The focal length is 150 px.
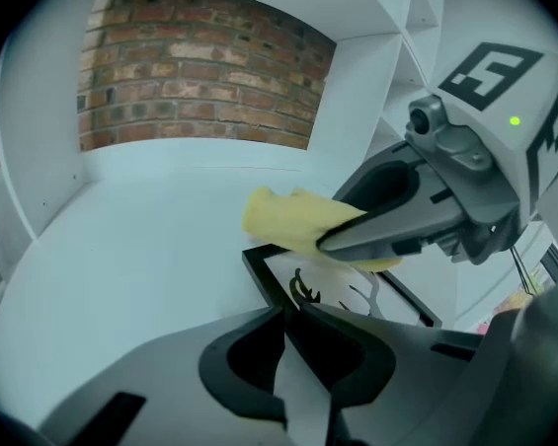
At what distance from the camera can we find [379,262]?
11.6 cm

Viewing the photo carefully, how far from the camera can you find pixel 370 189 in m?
0.113

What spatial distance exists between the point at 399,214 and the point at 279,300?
0.104m

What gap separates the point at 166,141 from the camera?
0.312m

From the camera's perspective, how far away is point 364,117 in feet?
1.033

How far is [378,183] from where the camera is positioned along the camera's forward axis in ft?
0.353

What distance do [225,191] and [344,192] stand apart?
0.728 feet

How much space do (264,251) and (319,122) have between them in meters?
0.501

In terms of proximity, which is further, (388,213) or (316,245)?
(316,245)

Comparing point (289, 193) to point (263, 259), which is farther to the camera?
point (289, 193)

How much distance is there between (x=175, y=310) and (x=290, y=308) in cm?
9.3

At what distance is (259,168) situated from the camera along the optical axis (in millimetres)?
464

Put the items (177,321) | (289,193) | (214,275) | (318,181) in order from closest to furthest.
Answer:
(177,321), (214,275), (289,193), (318,181)

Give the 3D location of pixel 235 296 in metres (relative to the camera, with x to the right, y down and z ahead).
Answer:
(-0.036, 0.060, 0.112)

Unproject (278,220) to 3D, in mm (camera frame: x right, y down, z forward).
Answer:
(-1, -2, 107)

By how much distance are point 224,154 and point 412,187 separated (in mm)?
441

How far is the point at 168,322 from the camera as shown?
0.082 metres

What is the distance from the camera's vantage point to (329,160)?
1.446 feet

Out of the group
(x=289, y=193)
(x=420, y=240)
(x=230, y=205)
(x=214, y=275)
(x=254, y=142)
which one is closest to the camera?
(x=420, y=240)

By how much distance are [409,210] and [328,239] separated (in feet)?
0.185

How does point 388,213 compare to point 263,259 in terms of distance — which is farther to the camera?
point 263,259

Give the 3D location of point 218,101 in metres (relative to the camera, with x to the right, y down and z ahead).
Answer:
(-0.182, -0.364, 0.366)

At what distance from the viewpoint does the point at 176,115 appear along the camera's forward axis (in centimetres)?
33.3
